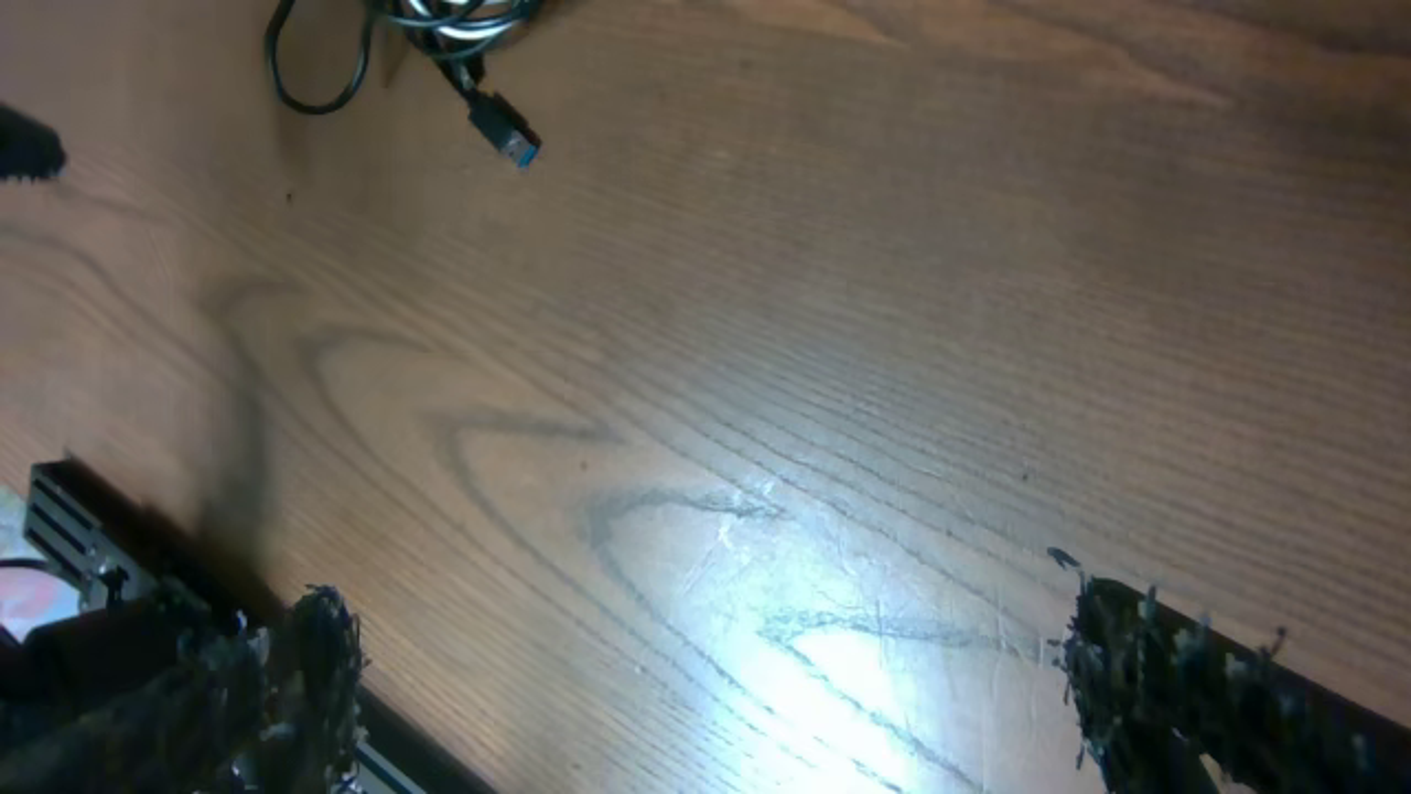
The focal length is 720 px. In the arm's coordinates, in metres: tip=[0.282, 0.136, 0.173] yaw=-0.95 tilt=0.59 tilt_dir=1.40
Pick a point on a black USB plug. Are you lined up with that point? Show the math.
Black USB plug: at (497, 120)
Spot straight below the gripper: (914, 481)
Error right in the image ≈ -0.188 m
Error up in the image ≈ 0.155 m
Image right, in the arm's axes = (cos(yaw), sin(yaw)) = (cos(-0.95), sin(-0.95)) = (0.582, -0.813)
Image up, in the arm's axes = (-sin(yaw), cos(yaw)) = (0.813, 0.582)
Move = error right × image right + error up × image up = -0.188 × (0.582, -0.813) + 0.155 × (0.813, 0.582) = (0.017, 0.243) m
Target = tip + move = (0.282, 0.136) + (0.017, 0.243) = (0.299, 0.379) m
Distance to move = √(0.017² + 0.243²) = 0.244 m
Lined up (within 0.02 m)? 0.244 ≥ 0.02, so no
